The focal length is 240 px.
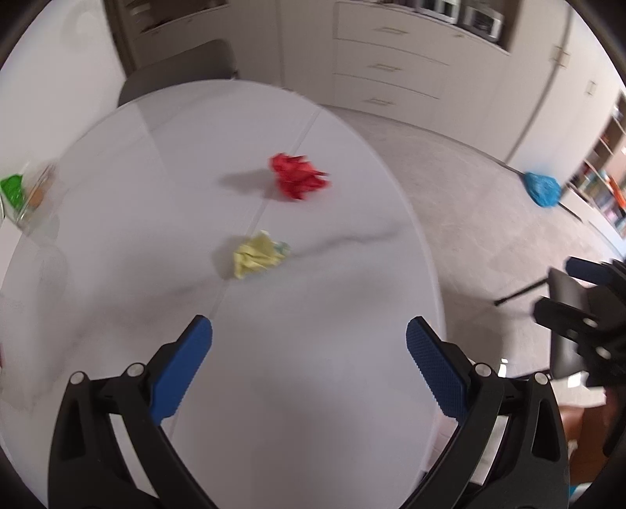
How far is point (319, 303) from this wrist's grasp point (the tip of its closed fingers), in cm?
9.9

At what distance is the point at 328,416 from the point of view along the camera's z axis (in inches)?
7.02

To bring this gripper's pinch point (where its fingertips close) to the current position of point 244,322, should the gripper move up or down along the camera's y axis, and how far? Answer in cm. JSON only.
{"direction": "down", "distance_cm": 3.0}

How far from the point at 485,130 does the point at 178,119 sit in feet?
6.611

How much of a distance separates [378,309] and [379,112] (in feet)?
6.090

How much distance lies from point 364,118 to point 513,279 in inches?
60.85

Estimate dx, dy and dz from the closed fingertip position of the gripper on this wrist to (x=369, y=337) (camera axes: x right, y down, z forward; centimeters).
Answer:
(5.7, 4.3, 8.2)

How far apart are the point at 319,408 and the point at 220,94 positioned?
0.608 meters

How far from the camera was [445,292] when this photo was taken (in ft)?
3.310

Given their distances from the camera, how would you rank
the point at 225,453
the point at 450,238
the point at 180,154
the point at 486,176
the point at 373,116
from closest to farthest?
the point at 225,453
the point at 180,154
the point at 450,238
the point at 486,176
the point at 373,116

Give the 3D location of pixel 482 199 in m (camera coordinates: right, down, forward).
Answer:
(1.176, -0.375, 1.301)

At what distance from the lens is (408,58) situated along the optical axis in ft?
3.683

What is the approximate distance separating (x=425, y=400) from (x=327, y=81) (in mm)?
1938

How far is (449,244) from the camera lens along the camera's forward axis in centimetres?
113.0

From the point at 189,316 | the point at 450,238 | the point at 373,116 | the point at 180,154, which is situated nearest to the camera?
the point at 189,316

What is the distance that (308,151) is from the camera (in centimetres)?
33.1

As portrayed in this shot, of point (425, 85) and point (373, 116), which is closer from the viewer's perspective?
point (425, 85)

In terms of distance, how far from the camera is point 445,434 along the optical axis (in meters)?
0.162

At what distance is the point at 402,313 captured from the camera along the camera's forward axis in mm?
223

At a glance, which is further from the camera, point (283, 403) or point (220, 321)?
point (220, 321)

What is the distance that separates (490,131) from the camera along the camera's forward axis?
1308mm

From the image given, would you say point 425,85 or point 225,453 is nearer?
point 225,453

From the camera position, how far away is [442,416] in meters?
0.172

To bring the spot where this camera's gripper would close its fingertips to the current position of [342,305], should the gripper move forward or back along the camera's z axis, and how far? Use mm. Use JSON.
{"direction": "forward", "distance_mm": 97}

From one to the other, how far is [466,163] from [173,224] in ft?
6.319

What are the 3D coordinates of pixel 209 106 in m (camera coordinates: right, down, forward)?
(-0.216, -0.319, 0.418)

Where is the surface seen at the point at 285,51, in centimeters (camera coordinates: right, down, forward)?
(-18.0, -148.9, 131.0)
